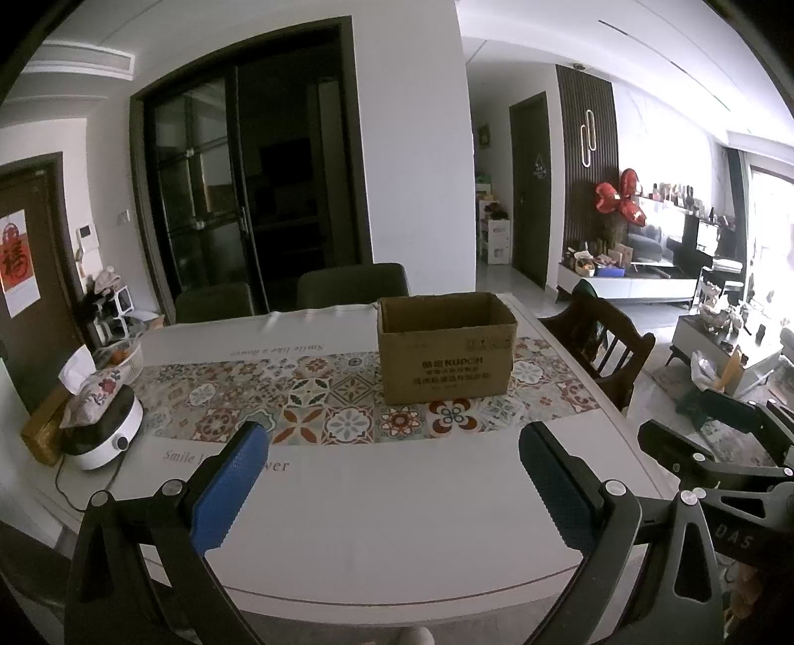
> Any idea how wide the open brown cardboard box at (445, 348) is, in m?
0.226 m
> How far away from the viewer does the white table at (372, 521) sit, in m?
0.343 m
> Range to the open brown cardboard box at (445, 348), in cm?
48.5 cm
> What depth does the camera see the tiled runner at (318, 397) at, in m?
0.582 m
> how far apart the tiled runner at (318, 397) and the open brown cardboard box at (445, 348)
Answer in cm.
27.1 cm
